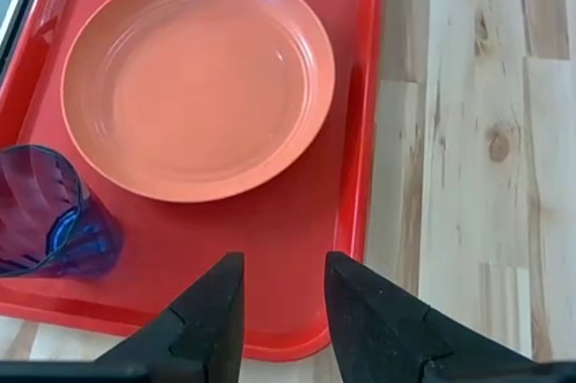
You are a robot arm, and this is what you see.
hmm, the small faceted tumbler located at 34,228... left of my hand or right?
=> Left for the small faceted tumbler located at 34,228.
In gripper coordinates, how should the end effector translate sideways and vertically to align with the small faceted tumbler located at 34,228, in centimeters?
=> It's 19.3 cm left and 9.5 cm down.
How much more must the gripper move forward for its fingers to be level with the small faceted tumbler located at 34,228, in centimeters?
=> Around 24.1 cm forward.
